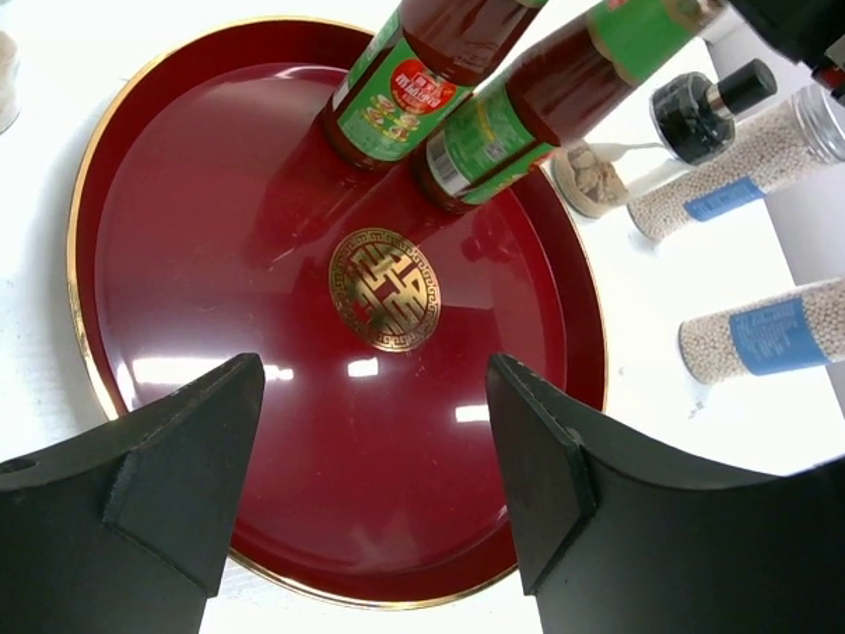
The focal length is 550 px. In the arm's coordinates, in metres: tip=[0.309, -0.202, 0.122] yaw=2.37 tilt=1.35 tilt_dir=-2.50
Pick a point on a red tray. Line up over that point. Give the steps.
Red tray: pixel (224, 238)
Where the gripper would land: (243, 430)
Offset right in the image ≈ -0.019 m
Offset up in the image ≈ 0.086 m
Image right, in the arm's axes = (cos(yaw), sin(yaw)) = (cos(2.37), sin(2.37)) = (-0.717, 0.697)
Image up, in the arm's axes = (-sin(yaw), cos(yaw)) = (-0.697, -0.717)
Move = offset right × image right + offset up × image up = -0.019 × (-0.717, 0.697) + 0.086 × (-0.697, -0.717) = (-0.046, -0.075) m
Target = tip + move = (0.309, -0.202) + (-0.046, -0.075) = (0.263, -0.277) m
Length of the move = √((-0.046)² + (-0.075)²) = 0.088 m
Already lined up (within 0.02 m)? 0.088 ≥ 0.02, so no
